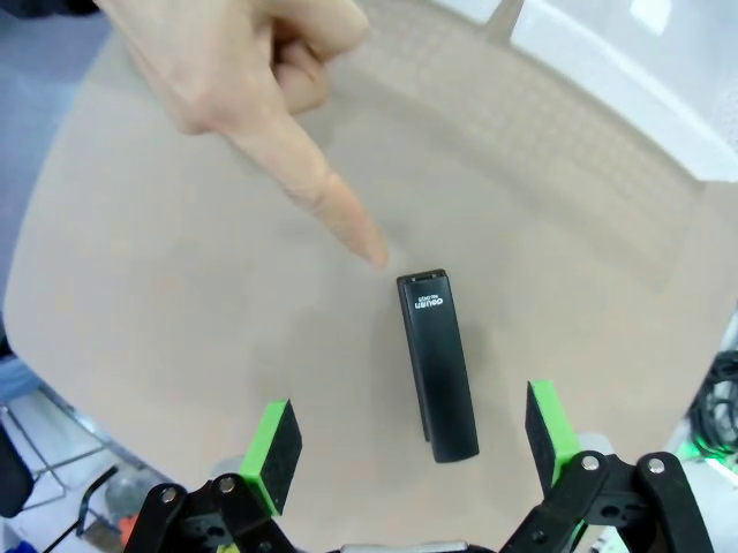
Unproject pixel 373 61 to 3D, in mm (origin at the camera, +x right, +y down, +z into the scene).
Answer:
(3, -155, 266)

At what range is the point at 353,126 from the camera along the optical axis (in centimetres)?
27.1

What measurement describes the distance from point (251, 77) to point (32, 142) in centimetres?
172.3

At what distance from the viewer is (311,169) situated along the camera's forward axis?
149 millimetres

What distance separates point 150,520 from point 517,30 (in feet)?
1.049

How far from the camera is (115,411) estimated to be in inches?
11.68

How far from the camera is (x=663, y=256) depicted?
270 millimetres

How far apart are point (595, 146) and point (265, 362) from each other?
0.941 ft

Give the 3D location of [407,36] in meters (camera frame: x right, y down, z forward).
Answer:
(0.027, -0.176, 0.263)

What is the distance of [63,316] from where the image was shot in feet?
0.954

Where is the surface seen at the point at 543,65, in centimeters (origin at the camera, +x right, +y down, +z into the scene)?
(12.8, -16.0, 26.1)

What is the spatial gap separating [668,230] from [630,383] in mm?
124

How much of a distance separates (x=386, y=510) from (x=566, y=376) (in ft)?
0.568

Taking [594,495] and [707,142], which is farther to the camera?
[707,142]

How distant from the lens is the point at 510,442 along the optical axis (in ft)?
0.942

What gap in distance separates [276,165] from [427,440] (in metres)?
0.223

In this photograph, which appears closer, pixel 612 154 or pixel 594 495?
pixel 594 495

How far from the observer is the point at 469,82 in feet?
0.869

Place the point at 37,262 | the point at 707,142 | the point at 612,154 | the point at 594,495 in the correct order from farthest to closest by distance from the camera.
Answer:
1. the point at 37,262
2. the point at 612,154
3. the point at 707,142
4. the point at 594,495

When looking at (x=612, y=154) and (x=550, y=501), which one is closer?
(x=550, y=501)

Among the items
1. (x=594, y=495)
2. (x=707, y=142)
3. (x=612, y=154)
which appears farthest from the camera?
(x=612, y=154)

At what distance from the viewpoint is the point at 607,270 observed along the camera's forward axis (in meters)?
0.273

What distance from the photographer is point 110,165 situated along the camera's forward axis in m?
0.278
